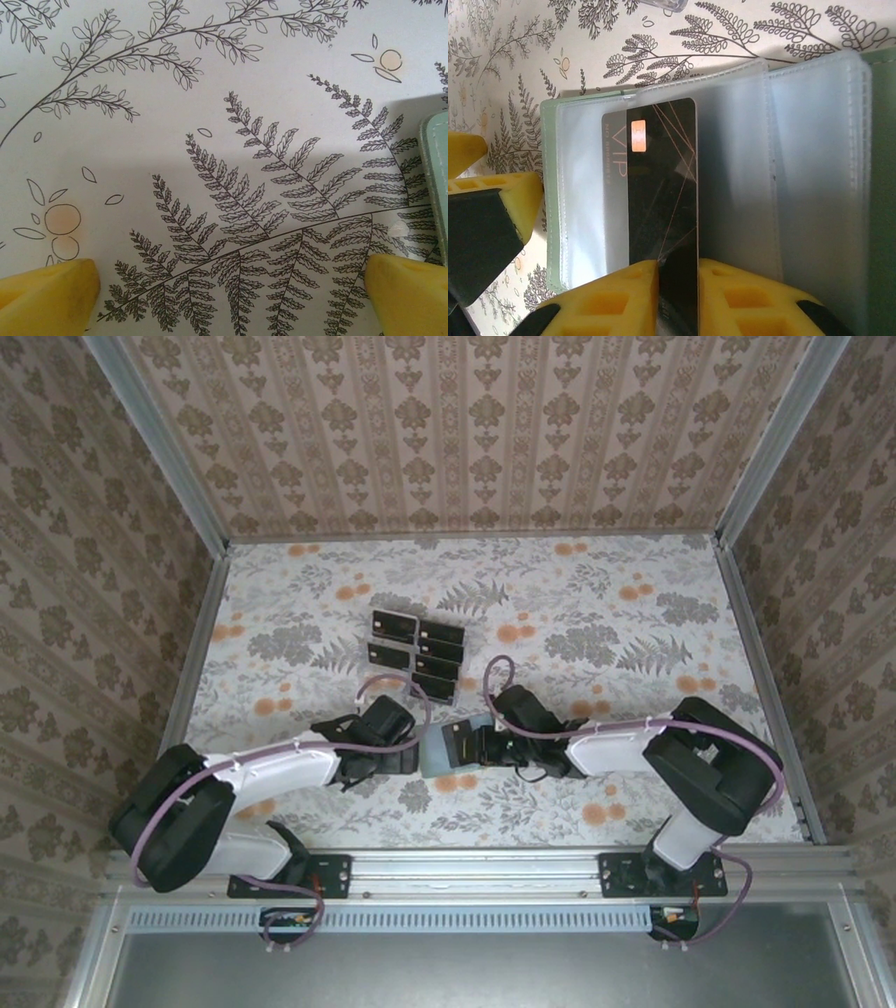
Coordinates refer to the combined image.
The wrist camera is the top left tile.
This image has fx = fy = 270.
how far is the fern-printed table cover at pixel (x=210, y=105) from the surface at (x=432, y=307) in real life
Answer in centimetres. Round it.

about 8 cm

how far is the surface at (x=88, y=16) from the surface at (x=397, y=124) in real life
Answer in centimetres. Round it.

about 11 cm

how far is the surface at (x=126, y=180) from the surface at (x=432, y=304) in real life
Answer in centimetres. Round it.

about 9 cm

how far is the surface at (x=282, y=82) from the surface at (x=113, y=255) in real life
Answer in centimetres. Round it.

about 8 cm

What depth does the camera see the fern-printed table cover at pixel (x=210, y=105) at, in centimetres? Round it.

about 9 cm

